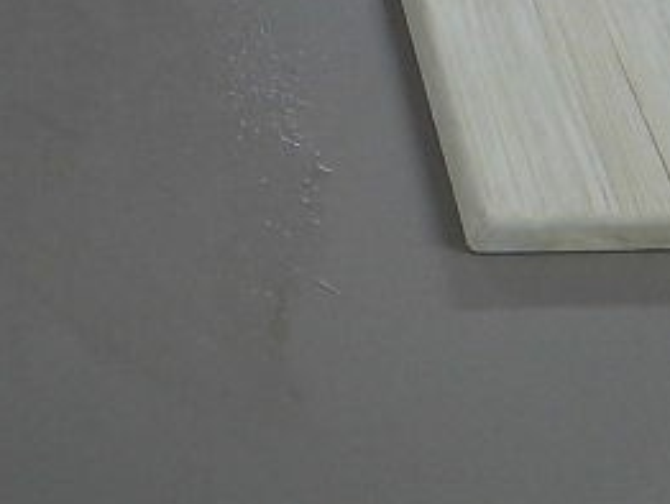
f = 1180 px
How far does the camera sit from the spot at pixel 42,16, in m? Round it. It's about 0.40m away.
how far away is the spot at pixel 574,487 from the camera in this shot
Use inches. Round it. It's roughly 13in from the lens.
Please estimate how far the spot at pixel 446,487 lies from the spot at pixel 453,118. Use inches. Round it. Just about 5in.
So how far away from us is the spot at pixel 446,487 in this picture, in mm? Roughly 322mm from the viewpoint.
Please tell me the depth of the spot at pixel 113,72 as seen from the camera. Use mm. Roughly 390mm from the viewpoint.
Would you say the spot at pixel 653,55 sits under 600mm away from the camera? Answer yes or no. yes
